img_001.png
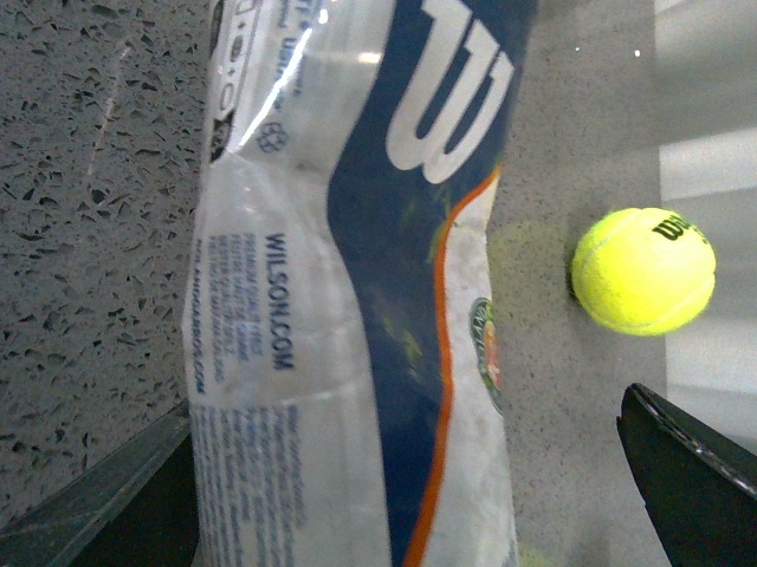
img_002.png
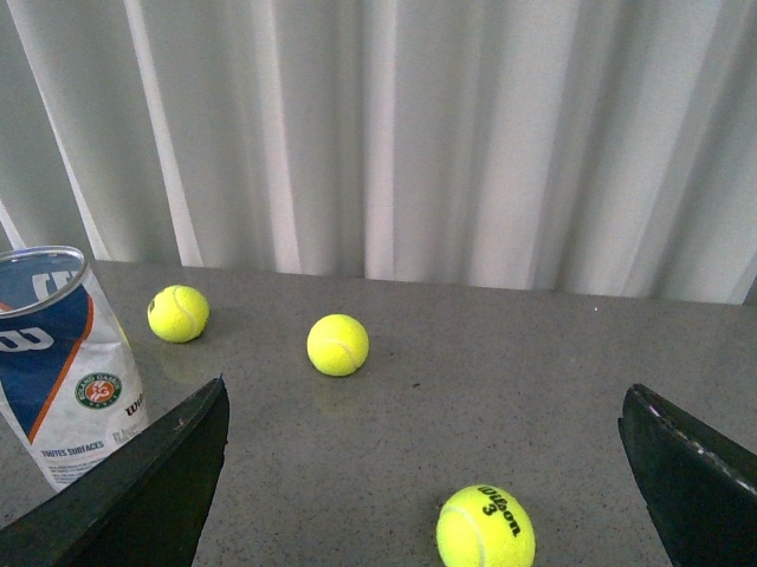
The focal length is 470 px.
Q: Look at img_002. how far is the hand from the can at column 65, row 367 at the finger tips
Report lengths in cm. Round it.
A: 28
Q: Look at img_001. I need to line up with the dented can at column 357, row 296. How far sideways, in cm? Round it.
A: left: 1
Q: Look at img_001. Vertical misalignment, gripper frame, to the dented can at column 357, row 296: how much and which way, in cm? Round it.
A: up: 3
